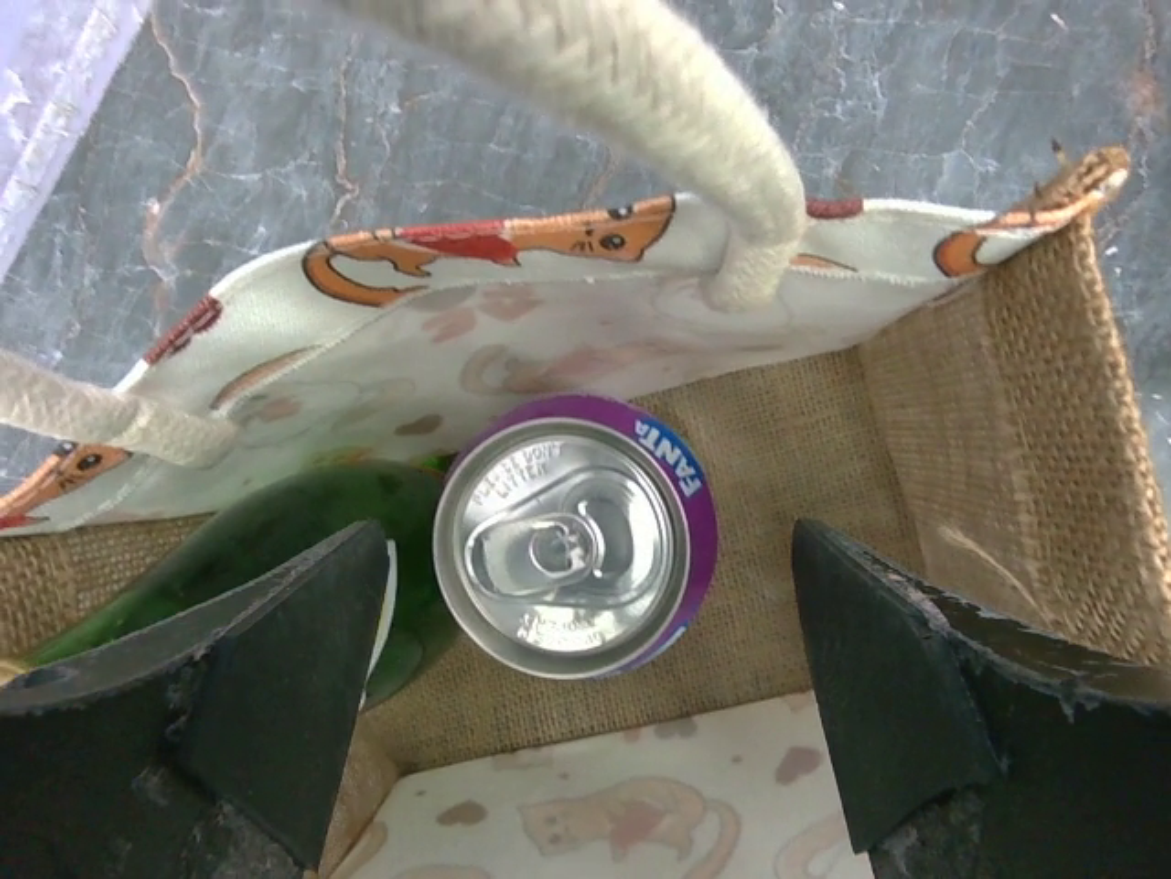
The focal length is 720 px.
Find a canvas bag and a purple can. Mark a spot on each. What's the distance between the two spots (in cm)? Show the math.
Canvas bag: at (901, 374), depth ~ 18.2 cm
Purple can: at (575, 520), depth ~ 14.8 cm
Gap across the image ~ 8.9 cm
Depth gap = 18.2 - 14.8 = 3.4 cm
Straight-line distance = sqrt(gap across the image**2 + depth gap**2) = sqrt(8.9**2 + 3.4**2) = 9.5 cm
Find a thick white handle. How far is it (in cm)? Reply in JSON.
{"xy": [619, 68], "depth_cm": 4.4}
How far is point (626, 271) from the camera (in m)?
0.128
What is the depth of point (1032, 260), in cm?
10.8
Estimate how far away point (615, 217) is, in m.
0.108
